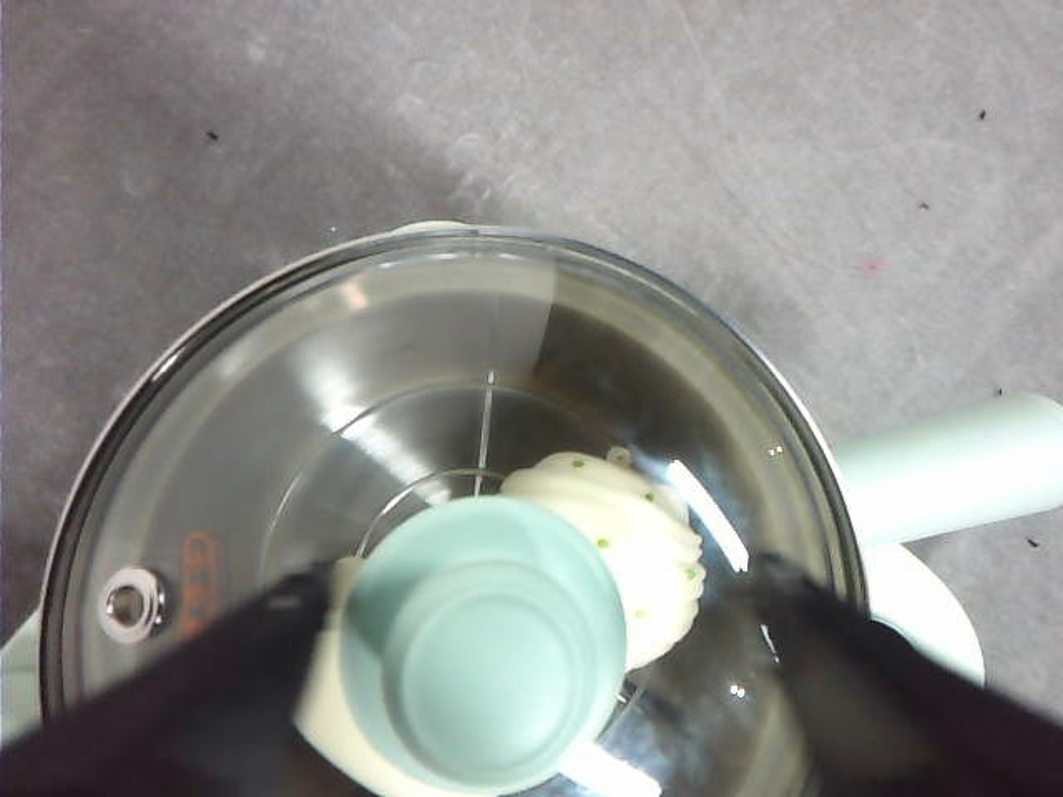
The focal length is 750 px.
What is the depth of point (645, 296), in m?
0.158
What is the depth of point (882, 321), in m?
0.317
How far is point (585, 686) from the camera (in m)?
0.108
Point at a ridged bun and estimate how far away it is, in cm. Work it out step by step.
Location: (640, 538)
Opposite edges: (557, 453), (687, 631)
Size in the image = sqrt((687 - 557)**2 + (631 - 453)**2) = 220 px
True size ~ 5.0 cm
Depth = focal length * true size / size in the image = 750 * 5.0 / 220 = 17.0 cm
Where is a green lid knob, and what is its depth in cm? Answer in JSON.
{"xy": [484, 638], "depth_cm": 10.4}
